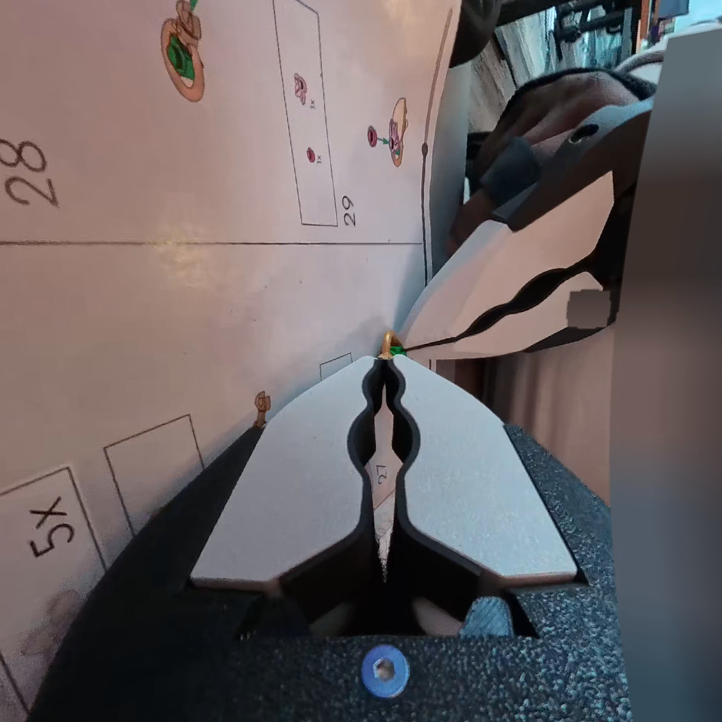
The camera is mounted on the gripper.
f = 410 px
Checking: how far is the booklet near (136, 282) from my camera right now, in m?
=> 0.082 m
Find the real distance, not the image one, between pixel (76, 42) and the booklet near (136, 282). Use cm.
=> 3.8 cm
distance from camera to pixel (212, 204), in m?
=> 0.095 m
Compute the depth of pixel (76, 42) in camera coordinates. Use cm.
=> 7.3 cm
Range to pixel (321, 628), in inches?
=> 5.0 in
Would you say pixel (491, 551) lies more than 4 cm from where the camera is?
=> yes
